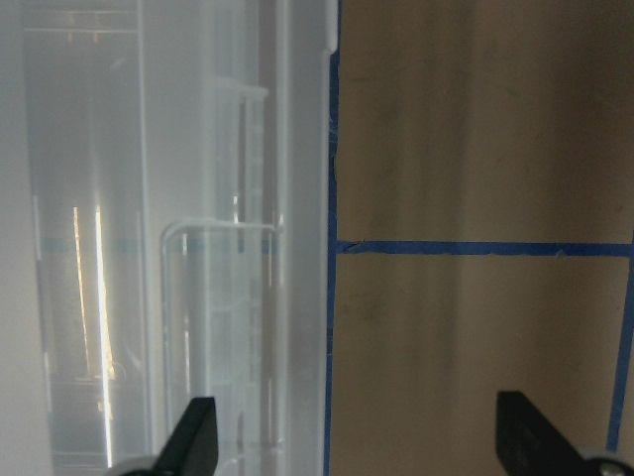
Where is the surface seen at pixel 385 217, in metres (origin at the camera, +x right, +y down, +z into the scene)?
(0.049, -0.015, 0.340)

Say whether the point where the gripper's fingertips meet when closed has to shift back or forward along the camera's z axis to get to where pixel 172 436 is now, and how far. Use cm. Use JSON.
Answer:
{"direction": "back", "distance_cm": 4.1}

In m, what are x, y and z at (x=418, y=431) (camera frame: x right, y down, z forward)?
(0.079, 0.154, 0.367)

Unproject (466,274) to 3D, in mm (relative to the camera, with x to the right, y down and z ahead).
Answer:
(111, 27, 350)

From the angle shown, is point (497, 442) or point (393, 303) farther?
point (393, 303)

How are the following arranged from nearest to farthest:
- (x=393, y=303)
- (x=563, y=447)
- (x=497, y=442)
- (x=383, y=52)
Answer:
1. (x=563, y=447)
2. (x=497, y=442)
3. (x=383, y=52)
4. (x=393, y=303)

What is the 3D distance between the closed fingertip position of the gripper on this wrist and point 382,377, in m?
0.209

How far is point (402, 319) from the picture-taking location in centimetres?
35.3

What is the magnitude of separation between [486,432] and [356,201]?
0.706ft

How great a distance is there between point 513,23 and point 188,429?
33.2cm

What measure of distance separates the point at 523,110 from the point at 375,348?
0.678ft

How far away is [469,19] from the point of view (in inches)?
12.67

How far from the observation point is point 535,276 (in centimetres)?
35.2

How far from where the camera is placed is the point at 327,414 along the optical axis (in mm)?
361

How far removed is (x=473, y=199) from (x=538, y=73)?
100 mm

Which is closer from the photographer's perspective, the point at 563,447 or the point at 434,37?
the point at 563,447

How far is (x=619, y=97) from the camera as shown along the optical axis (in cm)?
33.5

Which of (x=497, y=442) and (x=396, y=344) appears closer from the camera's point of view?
(x=497, y=442)

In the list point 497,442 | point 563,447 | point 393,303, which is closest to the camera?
point 563,447

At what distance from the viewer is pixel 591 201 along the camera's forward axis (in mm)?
346

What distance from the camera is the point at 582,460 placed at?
0.109m

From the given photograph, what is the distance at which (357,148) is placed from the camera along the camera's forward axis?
0.332m

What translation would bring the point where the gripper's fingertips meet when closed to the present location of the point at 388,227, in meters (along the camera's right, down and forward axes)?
(0.040, -0.065, 0.181)

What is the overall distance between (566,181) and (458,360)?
0.517 ft

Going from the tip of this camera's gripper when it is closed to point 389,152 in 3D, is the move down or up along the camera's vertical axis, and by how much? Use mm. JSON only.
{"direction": "up", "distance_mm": 120}

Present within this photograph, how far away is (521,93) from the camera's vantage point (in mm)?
331

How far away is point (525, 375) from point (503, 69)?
0.233 meters
